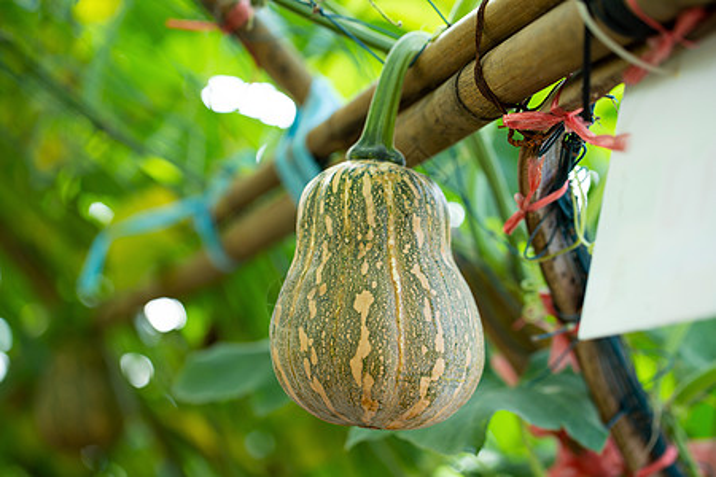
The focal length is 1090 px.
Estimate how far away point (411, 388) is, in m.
0.652
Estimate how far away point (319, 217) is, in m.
0.708
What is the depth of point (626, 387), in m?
0.859
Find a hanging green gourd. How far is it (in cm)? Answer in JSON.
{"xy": [376, 288], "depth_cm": 66.5}
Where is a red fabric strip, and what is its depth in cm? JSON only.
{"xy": [568, 123], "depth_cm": 60.2}
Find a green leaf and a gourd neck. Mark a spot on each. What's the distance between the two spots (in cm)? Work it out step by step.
Green leaf: at (521, 401), depth ≈ 86.0 cm
Gourd neck: at (387, 104), depth ≈ 68.8 cm
Offset across the image ≈ 24.1 cm
Depth offset = 86.0 − 68.8 = 17.2 cm
Distance = √(offset across the image² + depth offset²) = √(24.1² + 17.2²) = 29.6 cm
